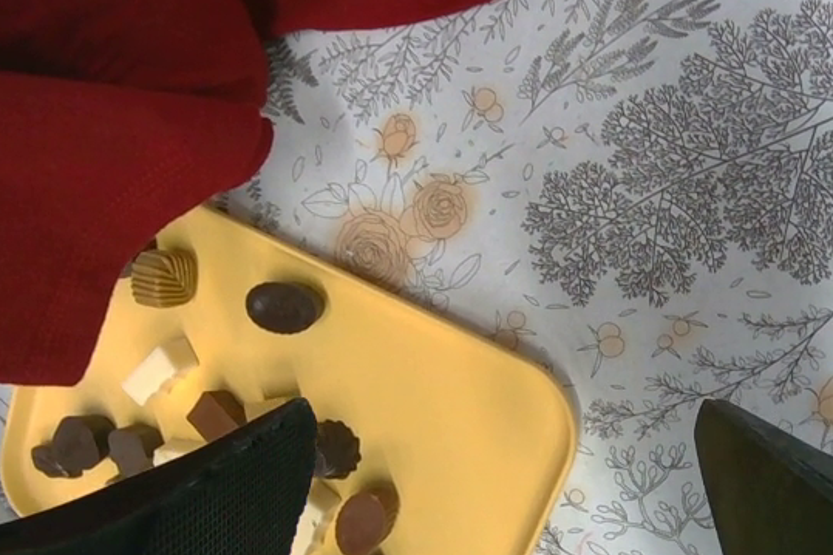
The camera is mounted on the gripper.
The gripper is, relative to the yellow tray near (458,413) in this image, on the right.
camera-frame move from the yellow tray near (458,413) to the chocolate near (367,517): 42 millimeters to the left, 48 millimeters down and 1 millimeter forward
